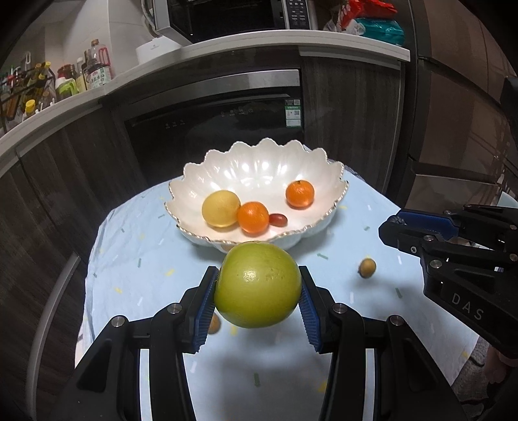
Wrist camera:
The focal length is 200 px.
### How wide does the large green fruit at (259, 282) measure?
4.0 cm

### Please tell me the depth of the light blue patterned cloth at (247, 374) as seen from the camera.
15.5 cm

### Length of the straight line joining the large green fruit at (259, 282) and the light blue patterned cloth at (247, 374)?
14.5 cm

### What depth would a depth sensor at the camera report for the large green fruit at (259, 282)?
8.4 cm

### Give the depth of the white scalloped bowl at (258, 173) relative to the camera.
40.1 cm

